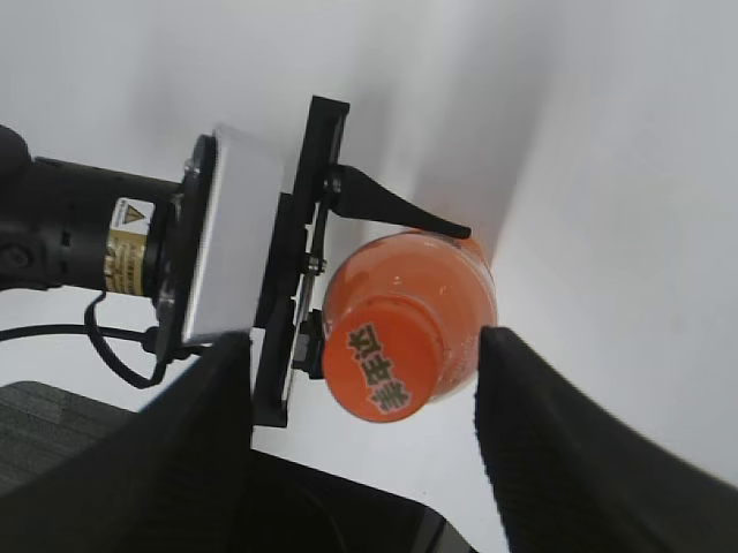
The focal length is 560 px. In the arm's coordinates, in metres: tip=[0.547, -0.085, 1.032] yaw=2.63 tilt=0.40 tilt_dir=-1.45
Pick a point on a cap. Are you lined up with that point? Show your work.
Cap: pixel (381, 366)
Spot straight below the gripper: (383, 349)
Offset right in the picture ≈ -0.001 m
Offset up in the picture ≈ -0.005 m
Picture right, in the arm's axes = (cos(yaw), sin(yaw)) = (cos(2.63), sin(2.63)) = (-0.872, 0.490)
Picture up, in the arm's axes = (-sin(yaw), cos(yaw)) = (-0.490, -0.872)
Move = offset right · picture right + offset up · picture up = -0.001 · (-0.872, 0.490) + (-0.005) · (-0.490, -0.872) = (0.003, 0.004) m
Goal = tip + move = (0.547, -0.085) + (0.003, 0.004) = (0.550, -0.081) m
Length of the move = √(0.003² + 0.004²) = 0.005 m
Lined up (within 0.02 m)? 0.005 < 0.02, so yes
